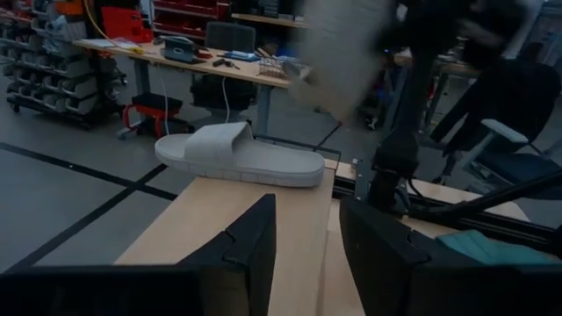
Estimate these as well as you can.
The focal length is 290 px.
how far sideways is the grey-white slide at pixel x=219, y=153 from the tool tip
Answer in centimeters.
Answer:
About 10.0 cm to the left.
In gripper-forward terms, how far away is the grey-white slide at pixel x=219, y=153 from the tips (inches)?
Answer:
11.1 in ahead.
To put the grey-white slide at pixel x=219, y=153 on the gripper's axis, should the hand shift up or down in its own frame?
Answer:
Move down.
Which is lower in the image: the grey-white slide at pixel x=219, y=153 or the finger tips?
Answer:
In the image, the finger tips appear lower than the grey-white slide at pixel x=219, y=153.
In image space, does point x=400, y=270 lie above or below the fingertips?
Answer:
Point x=400, y=270 appears below the fingertips in the photo.
